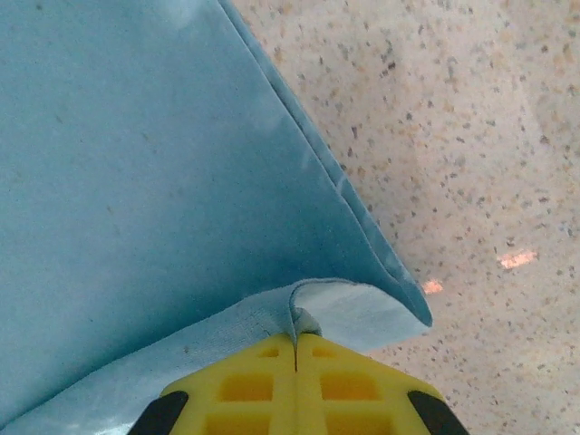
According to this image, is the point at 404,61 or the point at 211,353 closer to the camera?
the point at 404,61

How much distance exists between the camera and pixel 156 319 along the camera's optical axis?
0.202 meters

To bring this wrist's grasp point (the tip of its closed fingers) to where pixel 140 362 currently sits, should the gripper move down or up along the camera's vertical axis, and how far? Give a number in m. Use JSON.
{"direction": "down", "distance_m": 0.044}

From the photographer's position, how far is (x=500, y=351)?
17.3 cm

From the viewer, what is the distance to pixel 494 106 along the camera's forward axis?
0.133 m

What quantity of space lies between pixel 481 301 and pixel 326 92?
0.389 ft

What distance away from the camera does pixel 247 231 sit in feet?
0.563

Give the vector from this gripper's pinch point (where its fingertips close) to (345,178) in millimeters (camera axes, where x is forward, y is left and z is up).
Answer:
(61, -22, 53)

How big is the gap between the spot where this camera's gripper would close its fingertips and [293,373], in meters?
0.024

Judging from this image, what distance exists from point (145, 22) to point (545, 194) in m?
0.176

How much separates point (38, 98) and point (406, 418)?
19.5cm

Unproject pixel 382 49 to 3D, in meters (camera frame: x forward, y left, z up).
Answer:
(0.132, -0.034, 0.064)

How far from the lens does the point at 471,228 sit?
153mm

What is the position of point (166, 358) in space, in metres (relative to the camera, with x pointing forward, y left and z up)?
(0.181, 0.064, -0.071)

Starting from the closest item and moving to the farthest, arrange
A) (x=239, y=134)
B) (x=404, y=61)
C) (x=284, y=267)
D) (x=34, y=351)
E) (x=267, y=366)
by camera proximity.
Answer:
(x=267, y=366) < (x=404, y=61) < (x=239, y=134) < (x=284, y=267) < (x=34, y=351)

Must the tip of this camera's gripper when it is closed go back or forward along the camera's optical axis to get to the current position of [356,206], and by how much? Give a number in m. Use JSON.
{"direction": "forward", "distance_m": 0.064}

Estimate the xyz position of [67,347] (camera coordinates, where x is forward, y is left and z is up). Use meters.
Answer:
(0.224, 0.143, -0.081)

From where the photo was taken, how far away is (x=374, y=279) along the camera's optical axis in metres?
0.167

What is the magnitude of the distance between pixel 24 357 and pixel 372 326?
231 mm

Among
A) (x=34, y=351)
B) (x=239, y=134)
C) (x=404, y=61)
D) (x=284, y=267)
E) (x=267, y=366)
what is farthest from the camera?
(x=34, y=351)

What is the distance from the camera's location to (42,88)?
16.1 centimetres

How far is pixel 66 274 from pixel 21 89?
10.0 cm

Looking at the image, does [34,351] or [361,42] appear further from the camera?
[34,351]

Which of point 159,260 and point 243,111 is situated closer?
point 243,111

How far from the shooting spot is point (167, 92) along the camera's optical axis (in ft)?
0.500

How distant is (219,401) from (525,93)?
14.3cm

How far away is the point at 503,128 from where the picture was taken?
13.5cm
